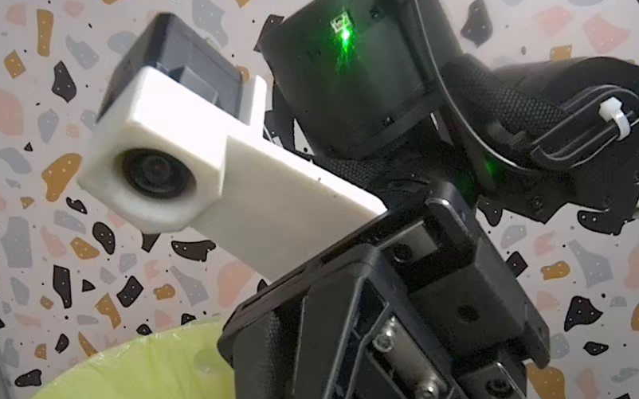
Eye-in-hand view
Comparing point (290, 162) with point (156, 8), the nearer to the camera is point (290, 162).
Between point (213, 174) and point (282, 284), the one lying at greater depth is point (282, 284).
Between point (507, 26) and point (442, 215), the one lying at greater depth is point (507, 26).
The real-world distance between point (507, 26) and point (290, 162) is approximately 52.1 cm.
